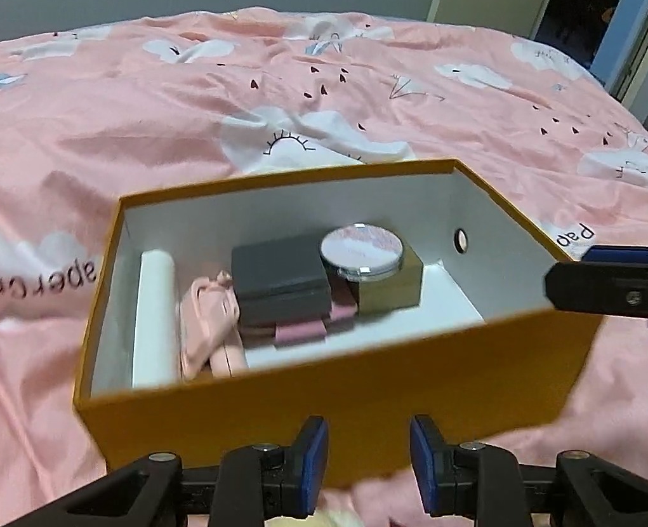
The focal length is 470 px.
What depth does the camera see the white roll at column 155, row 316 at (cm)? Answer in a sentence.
The distance between the lens and the white roll at column 155, row 316 is 30 centimeters.

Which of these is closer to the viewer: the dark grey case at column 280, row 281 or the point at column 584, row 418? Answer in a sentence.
Depth-wise, of the dark grey case at column 280, row 281 and the point at column 584, row 418, the nearer is the point at column 584, row 418.

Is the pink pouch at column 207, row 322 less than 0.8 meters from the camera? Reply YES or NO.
YES

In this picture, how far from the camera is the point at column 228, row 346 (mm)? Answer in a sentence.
Relative to the camera, the point at column 228, row 346 sits at a depth of 320 millimeters.

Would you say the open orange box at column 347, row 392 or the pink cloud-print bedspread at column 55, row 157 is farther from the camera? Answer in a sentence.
Of the pair the open orange box at column 347, row 392 and the pink cloud-print bedspread at column 55, row 157, the one farther out is the pink cloud-print bedspread.

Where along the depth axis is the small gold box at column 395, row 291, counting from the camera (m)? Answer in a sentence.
The distance from the camera to the small gold box at column 395, row 291 is 0.37 meters.

